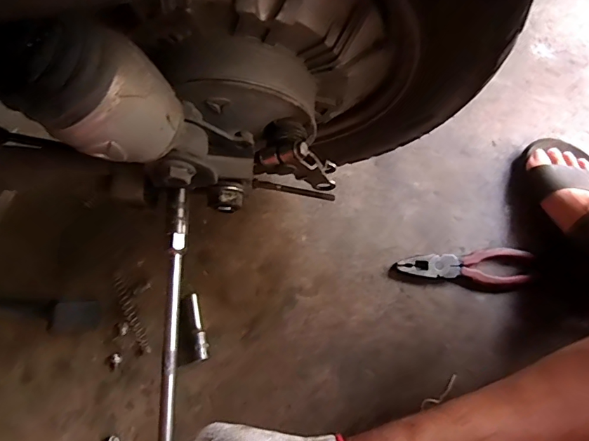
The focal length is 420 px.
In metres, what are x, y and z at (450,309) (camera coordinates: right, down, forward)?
(0.193, 0.111, 0.526)

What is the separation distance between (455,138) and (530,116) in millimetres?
123

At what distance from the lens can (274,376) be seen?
1.652 feet

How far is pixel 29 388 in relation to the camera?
475mm

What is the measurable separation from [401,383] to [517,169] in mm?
319

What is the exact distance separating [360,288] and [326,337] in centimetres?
7.3

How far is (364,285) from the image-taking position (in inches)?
20.77

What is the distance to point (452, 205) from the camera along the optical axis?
562 mm

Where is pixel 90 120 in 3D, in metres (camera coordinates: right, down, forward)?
(-0.083, -0.040, 0.172)

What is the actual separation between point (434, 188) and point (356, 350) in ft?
0.781

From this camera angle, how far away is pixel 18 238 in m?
0.519

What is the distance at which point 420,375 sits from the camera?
500mm

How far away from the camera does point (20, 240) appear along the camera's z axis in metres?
0.519

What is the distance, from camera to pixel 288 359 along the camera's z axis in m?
0.503

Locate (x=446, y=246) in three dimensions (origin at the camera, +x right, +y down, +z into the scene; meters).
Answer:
(0.195, 0.033, 0.543)

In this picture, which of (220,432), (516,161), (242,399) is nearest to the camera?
(220,432)

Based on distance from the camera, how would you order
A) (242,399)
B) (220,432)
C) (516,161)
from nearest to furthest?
(220,432)
(242,399)
(516,161)

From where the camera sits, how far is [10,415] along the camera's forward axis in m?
0.469

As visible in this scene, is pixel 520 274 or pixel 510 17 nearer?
pixel 510 17

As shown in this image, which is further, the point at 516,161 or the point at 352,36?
the point at 516,161

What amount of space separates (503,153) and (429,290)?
22.4 centimetres

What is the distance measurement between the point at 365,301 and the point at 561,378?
12.16 inches

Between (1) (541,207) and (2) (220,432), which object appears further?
(1) (541,207)
